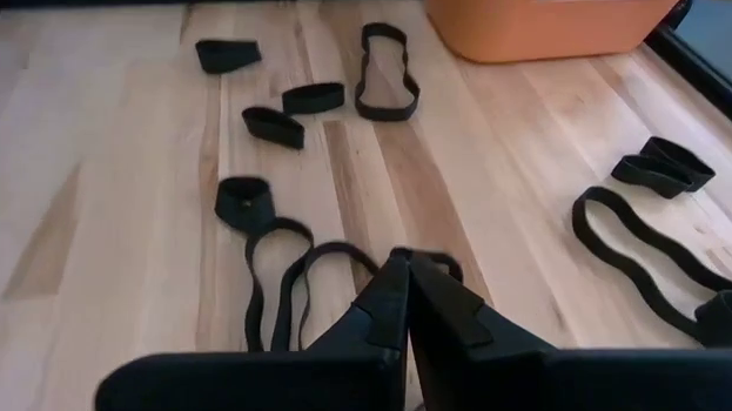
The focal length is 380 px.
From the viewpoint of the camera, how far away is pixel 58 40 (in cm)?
39.1

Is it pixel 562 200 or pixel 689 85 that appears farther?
pixel 689 85

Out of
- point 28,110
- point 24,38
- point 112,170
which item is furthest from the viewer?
point 24,38

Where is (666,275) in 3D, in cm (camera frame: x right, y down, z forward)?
(21.7, 5.0, 26.7)

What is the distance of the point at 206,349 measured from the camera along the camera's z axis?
22.3 cm

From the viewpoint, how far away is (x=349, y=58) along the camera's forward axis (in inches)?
15.72

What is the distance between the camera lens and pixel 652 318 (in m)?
0.248

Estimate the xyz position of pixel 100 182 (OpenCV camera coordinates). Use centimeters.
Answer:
(-19.9, -1.7, 28.9)

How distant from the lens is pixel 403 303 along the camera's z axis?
7.4 cm

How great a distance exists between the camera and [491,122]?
353 millimetres

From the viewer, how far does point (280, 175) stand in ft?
0.990

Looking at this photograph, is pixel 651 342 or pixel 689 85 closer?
pixel 651 342

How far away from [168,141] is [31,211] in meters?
0.103

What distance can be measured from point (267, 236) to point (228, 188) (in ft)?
0.142

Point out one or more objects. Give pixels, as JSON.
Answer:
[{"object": "band", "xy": [291, 270]}]

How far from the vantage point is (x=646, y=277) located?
254 mm

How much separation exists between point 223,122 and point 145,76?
10.5cm

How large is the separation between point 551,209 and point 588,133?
110 millimetres
